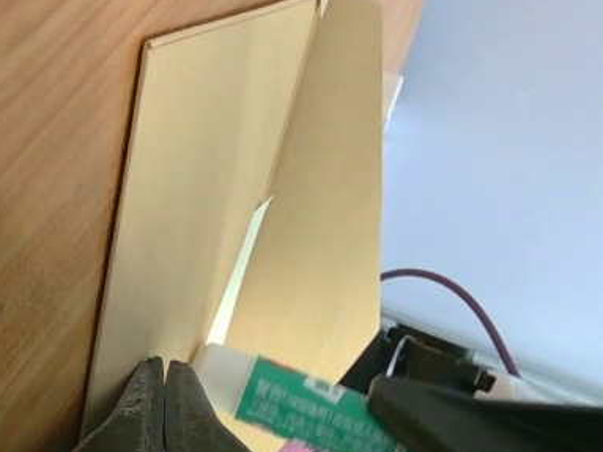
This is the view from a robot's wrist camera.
Question: how far away is the surface at [566, 37] from the camera in this shot
Measure in cm. Digits only.
Answer: 68.2

Question: what's the gap in depth from the surface at [99, 139] to the surface at [351, 54]
Measure in cm. Digits only.
Answer: 11.5

Question: What's farther from the viewpoint: the surface at [465, 266] or the surface at [370, 226]?
Answer: surface at [465, 266]

Question: What's the camera depth reading for the surface at [329, 238], in cm? Digits only.
Answer: 22.2

